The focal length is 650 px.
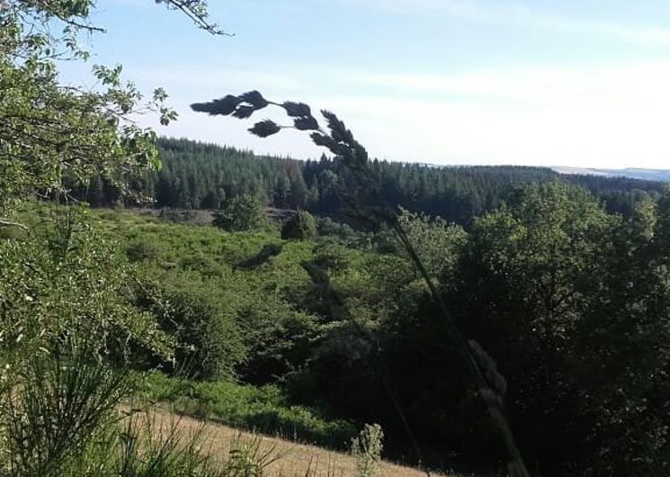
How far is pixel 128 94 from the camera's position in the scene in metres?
6.35

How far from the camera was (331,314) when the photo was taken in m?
0.88

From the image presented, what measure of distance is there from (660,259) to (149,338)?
665 inches

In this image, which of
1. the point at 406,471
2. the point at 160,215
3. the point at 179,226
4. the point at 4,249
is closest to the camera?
the point at 4,249

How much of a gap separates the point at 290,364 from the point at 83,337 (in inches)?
1074

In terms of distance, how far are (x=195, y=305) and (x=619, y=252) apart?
1625cm

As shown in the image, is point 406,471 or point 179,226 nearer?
point 406,471

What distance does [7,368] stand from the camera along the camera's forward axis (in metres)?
2.11

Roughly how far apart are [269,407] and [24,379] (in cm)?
2220

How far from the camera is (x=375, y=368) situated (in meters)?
1.01

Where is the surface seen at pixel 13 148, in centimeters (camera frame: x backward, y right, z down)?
(-591, -292, -82)

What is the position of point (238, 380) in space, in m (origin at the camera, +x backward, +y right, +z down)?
(-27.98, -4.14, 6.09)

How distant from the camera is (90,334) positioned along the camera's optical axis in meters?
2.12

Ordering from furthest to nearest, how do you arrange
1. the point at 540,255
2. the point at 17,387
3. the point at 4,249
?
the point at 540,255 → the point at 4,249 → the point at 17,387

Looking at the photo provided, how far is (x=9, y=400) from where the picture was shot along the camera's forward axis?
6.61 feet

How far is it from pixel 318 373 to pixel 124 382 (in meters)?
25.5

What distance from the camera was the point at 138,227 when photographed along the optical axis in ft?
164

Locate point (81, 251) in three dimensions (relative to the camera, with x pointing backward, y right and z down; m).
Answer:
(-6.19, -2.41, 0.12)

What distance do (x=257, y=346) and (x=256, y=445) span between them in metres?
29.0

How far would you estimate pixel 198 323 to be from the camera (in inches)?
1056

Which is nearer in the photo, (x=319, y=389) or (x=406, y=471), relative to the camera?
(x=406, y=471)

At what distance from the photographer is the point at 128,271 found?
7.10 meters

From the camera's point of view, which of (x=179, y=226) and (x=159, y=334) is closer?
(x=159, y=334)
